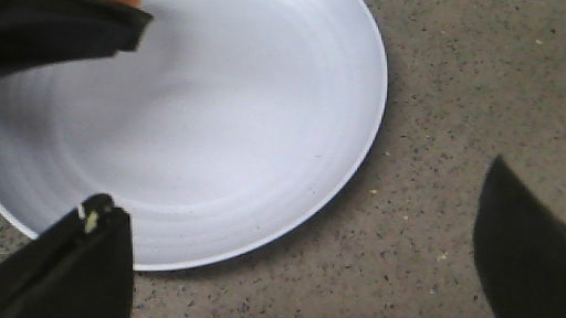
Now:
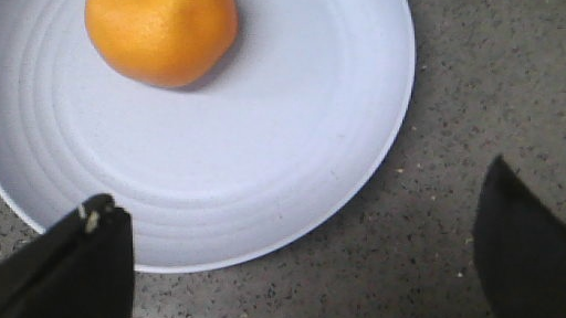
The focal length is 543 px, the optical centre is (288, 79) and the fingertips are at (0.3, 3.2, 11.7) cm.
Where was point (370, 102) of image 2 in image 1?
[346, 126]
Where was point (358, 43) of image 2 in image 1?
[336, 75]
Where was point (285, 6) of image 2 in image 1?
[269, 40]
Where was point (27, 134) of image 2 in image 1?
[16, 143]
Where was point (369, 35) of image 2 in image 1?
[346, 68]
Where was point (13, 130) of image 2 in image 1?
[3, 140]
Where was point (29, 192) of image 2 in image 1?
[12, 197]
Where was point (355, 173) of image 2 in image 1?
[329, 187]
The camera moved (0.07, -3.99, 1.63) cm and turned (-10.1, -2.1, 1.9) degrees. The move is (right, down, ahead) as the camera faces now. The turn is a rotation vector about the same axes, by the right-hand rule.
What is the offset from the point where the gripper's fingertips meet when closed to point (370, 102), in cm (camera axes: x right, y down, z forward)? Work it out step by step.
Same point in image 1: (346, 126)
Lens distortion: small
Without the rotation = (346, 126) rotated by (10.1, 2.1, -1.9) degrees = (366, 28)
Shift in y = 28 - 102 = -74 px
Pixels from centre = 28 - 79 = -51 px
Depth = (focal length * move down - pixels from centre * move ahead) / shift = (543 * (-3.99) - (-51) * 1.63) / (-74) = (-2166.57 - (-83.13)) / (-74) = -2083.44 / (-74) = 28.2 cm
Right of the camera = (x - centre x) * depth / focal length = (370 - 288) * 28.2 / 543 = 4.3 cm
Down from the camera = (y - centre y) * depth / focal length = (102 - 79) * 28.2 / 543 = 1.2 cm
From the fingertips = (right, down, depth) - fingertips = (4.3, 1.2, 28.2) - (0.3, 3.2, 11.7) = (4.0, -2.0, 16.5) cm
Between the fingers? no
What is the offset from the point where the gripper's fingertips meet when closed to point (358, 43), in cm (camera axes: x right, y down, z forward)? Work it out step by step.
Same point in image 1: (336, 75)
Lens distortion: small
Without the rotation = (336, 75) rotated by (10.1, 2.1, -1.9) degrees = (355, -24)
Shift in y = -24 - 43 = -67 px
Pixels from centre = -24 - 79 = -103 px
Depth = (focal length * move down - pixels from centre * move ahead) / shift = (543 * (-3.99) - (-103) * 1.63) / (-67) = (-2166.57 - (-167.89)) / (-67) = -1998.68 / (-67) = 29.8 cm
Right of the camera = (x - centre x) * depth / focal length = (358 - 288) * 29.8 / 543 = 3.8 cm
Down from the camera = (y - centre y) * depth / focal length = (43 - 79) * 29.8 / 543 = -2.0 cm
From the fingertips = (right, down, depth) - fingertips = (3.8, -2.0, 29.8) - (0.3, 3.2, 11.7) = (3.5, -5.2, 18.1) cm
Between the fingers? no
